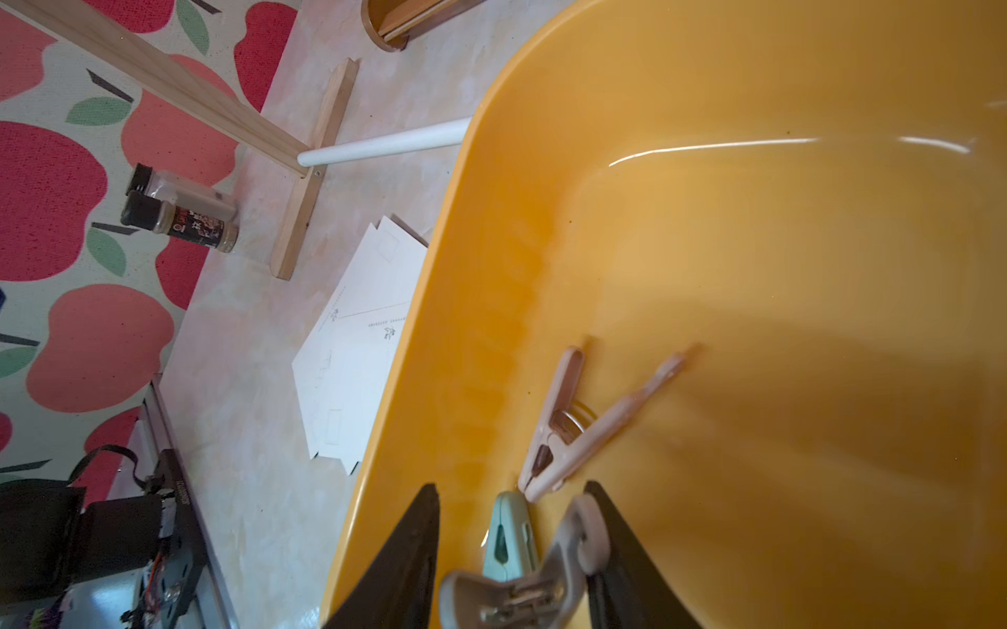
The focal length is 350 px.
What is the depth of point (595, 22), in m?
0.114
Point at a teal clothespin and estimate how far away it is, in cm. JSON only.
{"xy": [512, 553], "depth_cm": 13.4}
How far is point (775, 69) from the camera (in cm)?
11.1
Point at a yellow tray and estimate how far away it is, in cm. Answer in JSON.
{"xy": [729, 173], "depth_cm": 13.1}
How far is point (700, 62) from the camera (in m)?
0.117
